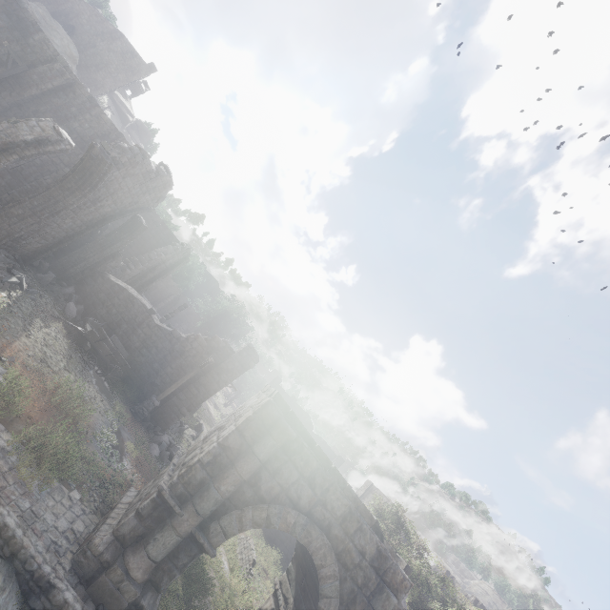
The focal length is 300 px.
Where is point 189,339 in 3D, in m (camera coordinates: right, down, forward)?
(-7.06, 2.12, 18.59)

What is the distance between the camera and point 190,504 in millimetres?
7922

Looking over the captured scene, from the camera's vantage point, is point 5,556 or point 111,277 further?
point 111,277

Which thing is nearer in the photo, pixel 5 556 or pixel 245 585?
pixel 5 556

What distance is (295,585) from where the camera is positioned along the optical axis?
32.2 ft

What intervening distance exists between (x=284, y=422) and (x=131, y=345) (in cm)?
1302

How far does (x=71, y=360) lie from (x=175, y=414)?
697 cm

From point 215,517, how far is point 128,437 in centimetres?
735

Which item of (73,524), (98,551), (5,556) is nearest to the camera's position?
(5,556)

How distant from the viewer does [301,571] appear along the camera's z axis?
9914 millimetres

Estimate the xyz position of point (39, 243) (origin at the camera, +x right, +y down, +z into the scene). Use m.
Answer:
(-11.06, -2.56, 12.70)

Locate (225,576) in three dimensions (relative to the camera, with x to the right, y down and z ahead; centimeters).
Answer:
(-331, 1127, 1268)

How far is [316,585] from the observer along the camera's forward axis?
8.60 meters

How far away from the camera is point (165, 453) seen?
15328 mm

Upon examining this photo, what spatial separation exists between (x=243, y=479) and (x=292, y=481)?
1419 mm

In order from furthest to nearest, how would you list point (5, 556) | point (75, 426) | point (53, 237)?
point (53, 237) → point (75, 426) → point (5, 556)

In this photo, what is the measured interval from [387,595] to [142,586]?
6596 mm

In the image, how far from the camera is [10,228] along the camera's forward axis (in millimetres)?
10812

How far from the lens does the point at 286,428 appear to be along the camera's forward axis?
866 cm

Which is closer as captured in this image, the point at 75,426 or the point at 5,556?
the point at 5,556

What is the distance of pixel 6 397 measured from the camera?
335 inches

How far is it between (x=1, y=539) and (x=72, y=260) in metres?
13.8

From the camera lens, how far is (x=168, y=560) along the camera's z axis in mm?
7738
